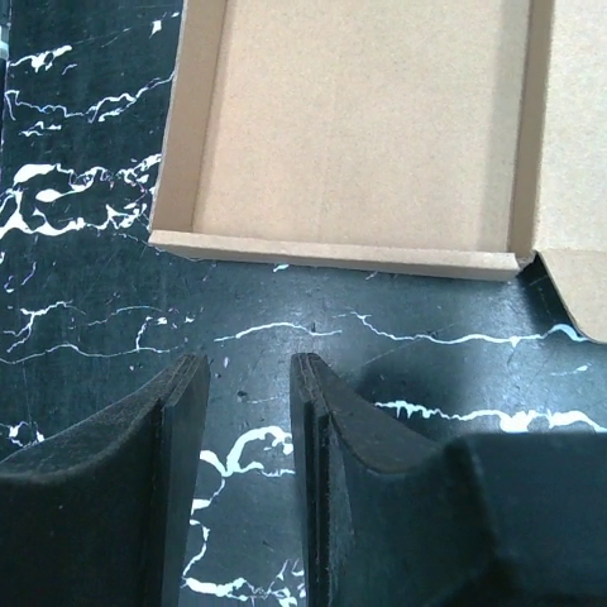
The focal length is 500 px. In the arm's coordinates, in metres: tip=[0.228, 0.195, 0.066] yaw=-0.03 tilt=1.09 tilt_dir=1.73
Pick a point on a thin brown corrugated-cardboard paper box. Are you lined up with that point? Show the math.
Thin brown corrugated-cardboard paper box: pixel (440, 138)
Where the gripper would land if it went straight down: (292, 372)
Gap right in the picture ~ 0.061 m
Gap up in the picture ~ 0.087 m
Picture right, in the arm's axes = (cos(yaw), sin(yaw)) = (cos(-0.03), sin(-0.03)) = (1.000, -0.030)
Picture up, in the arm's axes = (-sin(yaw), cos(yaw)) = (0.030, 1.000)
Move = gap right * picture right + gap up * picture up = 0.061 * (1.000, -0.030) + 0.087 * (0.030, 1.000) = (0.064, 0.085) m
New position = tip + move = (0.228, 0.195) + (0.064, 0.085) = (0.292, 0.280) m
Distance to move = sqrt(0.064**2 + 0.085**2) = 0.106 m
Lined up (within 0.02 m)? 0.106 >= 0.02, so no
